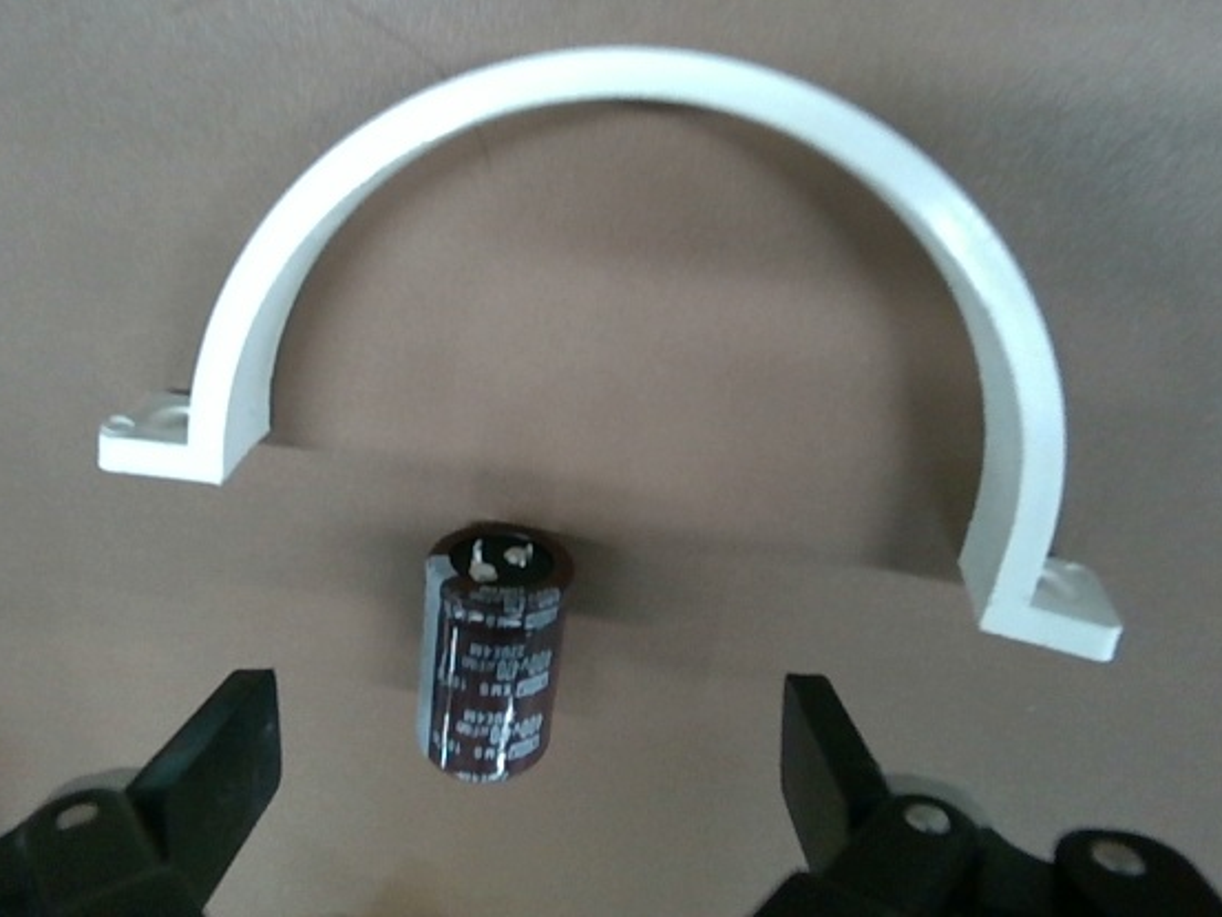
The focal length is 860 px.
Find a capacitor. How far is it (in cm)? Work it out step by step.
Pixel: (493, 659)
Edges: (469, 782), (505, 523)
Span in pixels = √((505 - 469)² + (782 - 523)²) = 261 px
True span ≈ 5.4 cm
Depth = focal length · true span / span in pixels = 860 · 5.4 / 261 = 17.8 cm
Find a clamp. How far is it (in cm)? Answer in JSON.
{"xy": [622, 78], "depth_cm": 13.4}
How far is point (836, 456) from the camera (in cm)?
17.8
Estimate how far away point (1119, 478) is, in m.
0.17
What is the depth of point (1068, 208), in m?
0.16
